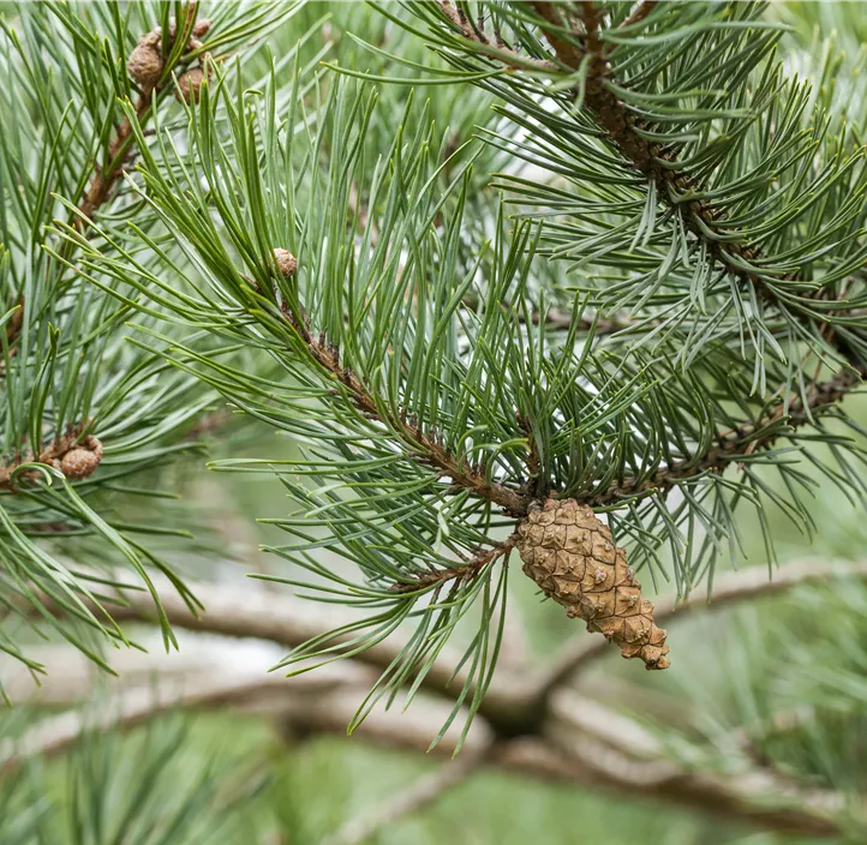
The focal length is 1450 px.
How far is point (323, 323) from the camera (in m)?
0.322
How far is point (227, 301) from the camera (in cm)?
32.1
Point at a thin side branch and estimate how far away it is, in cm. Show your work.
Pixel: (737, 439)
Edges: (589, 504), (860, 379)
Apparent size = sqrt((860 - 589)^2 + (504 - 379)^2) = 298 px
Physical size: about 7.7 cm
Distance from the camera = focal length * physical size / apparent size = 1450 * 7.7 / 298 = 37.5 cm
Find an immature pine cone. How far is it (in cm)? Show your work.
Pixel: (590, 577)
Edges: (533, 510), (667, 667)
Apparent size = sqrt((667 - 533)^2 + (667 - 510)^2) = 206 px
Physical size: about 4.6 cm
Distance from the camera = focal length * physical size / apparent size = 1450 * 4.6 / 206 = 32.4 cm
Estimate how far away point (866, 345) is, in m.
0.371
